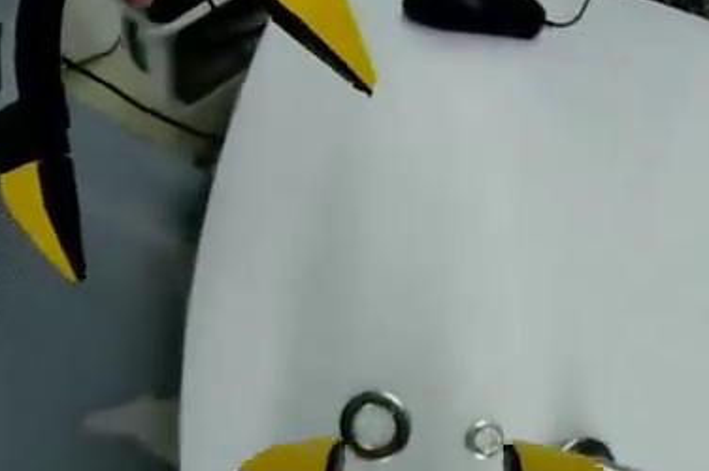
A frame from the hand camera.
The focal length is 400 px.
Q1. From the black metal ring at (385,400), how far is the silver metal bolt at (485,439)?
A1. approx 5.5 cm

